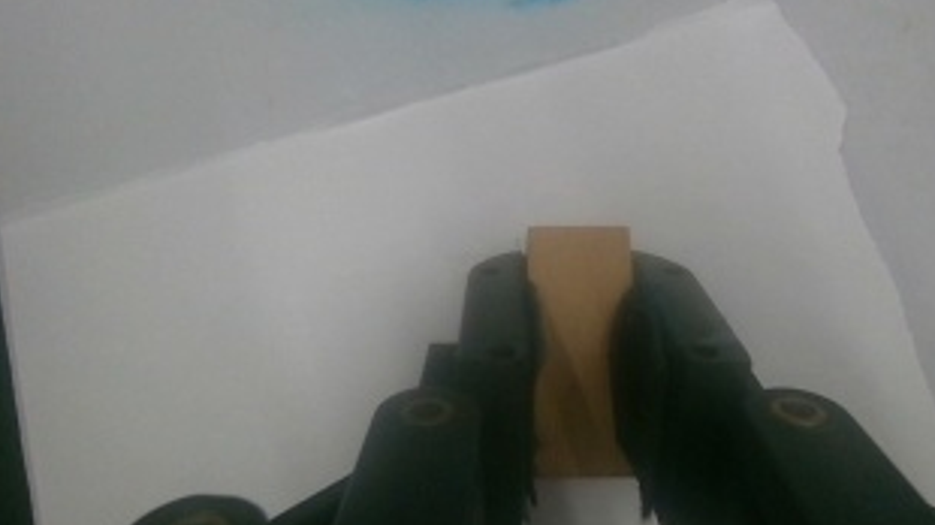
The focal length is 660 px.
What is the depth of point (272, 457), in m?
0.11
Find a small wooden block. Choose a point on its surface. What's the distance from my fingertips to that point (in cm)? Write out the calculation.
Where the fingertips would meet: at (572, 330), depth ≈ 11.2 cm
Small wooden block: at (577, 342), depth ≈ 9.3 cm
Ahead = object depth − fingertip depth = 9.3 − 11.2 = -1.9 cm
Right of the fingertips ≈ -0.1 cm
Down from the fingertips ≈ 0.1 cm
Total distance = √(ahead² + right² + down²) = √((-1.9)² + (-0.1)² + 0.1²) = 1.9 cm
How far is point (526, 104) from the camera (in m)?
0.13
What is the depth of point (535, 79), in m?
0.13
